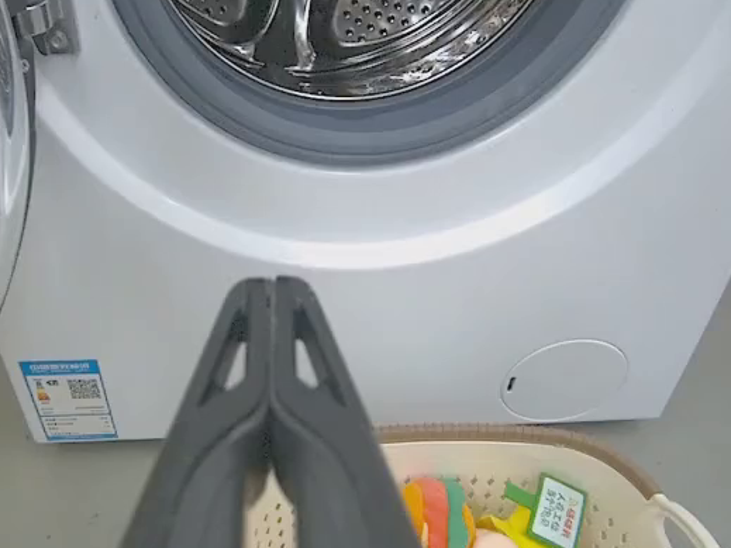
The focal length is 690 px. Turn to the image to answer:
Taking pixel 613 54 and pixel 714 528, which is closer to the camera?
pixel 613 54

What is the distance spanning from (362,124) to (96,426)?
14.80 inches

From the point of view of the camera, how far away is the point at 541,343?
2.025 ft

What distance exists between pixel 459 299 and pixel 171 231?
23.7 cm

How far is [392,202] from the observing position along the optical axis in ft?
1.731

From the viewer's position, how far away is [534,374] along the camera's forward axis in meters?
0.643

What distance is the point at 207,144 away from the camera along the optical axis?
483 millimetres

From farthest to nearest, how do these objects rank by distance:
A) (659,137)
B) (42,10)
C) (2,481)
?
1. (2,481)
2. (659,137)
3. (42,10)

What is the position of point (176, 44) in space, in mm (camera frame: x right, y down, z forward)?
(-124, -150, 437)

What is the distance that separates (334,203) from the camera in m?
0.524

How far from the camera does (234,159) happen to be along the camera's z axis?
49.2 cm

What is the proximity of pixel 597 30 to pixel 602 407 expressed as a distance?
368 mm

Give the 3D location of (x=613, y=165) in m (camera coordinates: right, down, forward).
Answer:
(0.176, -0.078, 0.516)

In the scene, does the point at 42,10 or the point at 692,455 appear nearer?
the point at 42,10

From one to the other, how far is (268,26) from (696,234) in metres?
0.519

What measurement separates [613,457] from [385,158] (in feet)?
0.880

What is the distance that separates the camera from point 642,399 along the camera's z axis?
68.6cm

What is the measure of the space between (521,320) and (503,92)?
0.665 ft

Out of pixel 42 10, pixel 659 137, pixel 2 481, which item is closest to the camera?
pixel 42 10

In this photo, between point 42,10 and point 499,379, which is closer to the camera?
point 42,10

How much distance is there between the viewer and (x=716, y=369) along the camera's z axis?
2.655ft

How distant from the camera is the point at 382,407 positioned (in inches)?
25.54

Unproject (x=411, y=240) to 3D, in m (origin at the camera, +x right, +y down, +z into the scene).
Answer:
(0.034, -0.026, 0.548)
